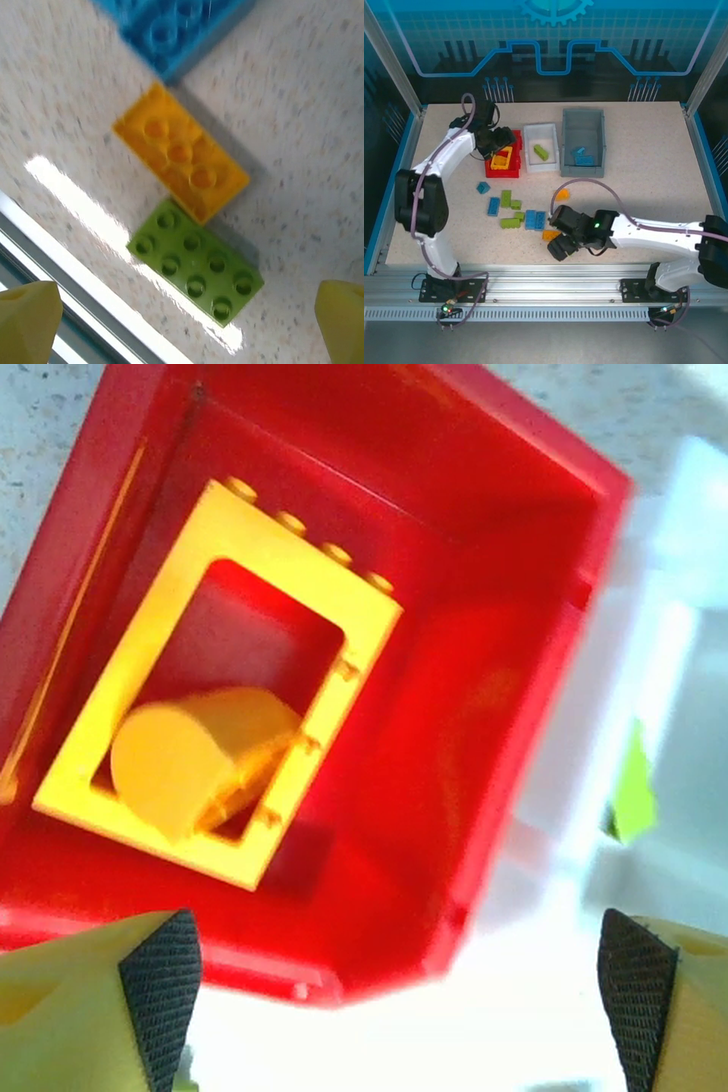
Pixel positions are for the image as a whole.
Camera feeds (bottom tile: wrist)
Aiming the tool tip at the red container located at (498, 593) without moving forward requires 2.9 cm to the right and 2.8 cm up.
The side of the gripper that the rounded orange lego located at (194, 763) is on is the left.
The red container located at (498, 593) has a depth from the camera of 17.8 cm.
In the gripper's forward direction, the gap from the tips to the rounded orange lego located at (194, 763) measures 6.2 cm.
